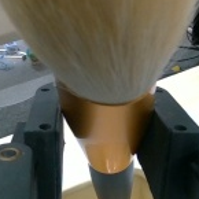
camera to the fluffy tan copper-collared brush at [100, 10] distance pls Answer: about 0.057m
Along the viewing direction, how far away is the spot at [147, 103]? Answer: about 0.084m
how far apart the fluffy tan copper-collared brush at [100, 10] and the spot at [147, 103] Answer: about 0.035m
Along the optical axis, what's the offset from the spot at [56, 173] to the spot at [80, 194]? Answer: about 0.110m
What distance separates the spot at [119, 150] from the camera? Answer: about 0.089m
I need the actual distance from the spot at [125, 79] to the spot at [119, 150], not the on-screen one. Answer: about 0.027m
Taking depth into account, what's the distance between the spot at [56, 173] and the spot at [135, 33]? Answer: about 0.043m
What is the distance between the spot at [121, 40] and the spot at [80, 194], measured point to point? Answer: about 0.149m
